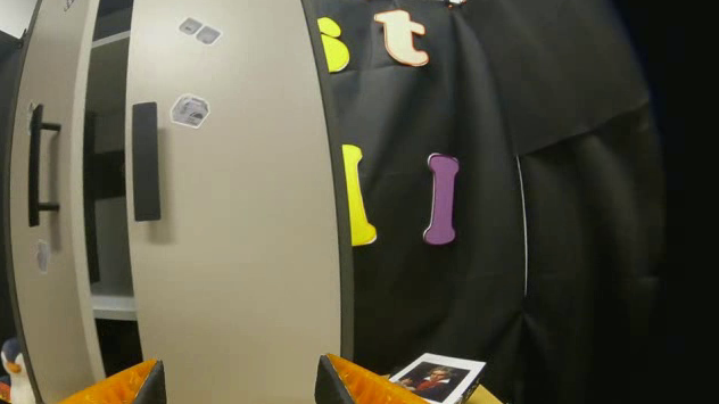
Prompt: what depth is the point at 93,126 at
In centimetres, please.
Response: Approximately 60.2 cm.

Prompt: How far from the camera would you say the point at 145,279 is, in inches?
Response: Somewhere near 11.3 in.

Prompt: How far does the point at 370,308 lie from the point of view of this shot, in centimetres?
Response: I'd say 83.2 cm.

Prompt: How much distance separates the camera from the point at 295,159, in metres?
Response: Around 0.362 m.

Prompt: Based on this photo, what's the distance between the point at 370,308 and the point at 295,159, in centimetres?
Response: 59.4 cm

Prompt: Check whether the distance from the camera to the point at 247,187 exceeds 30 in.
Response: No.

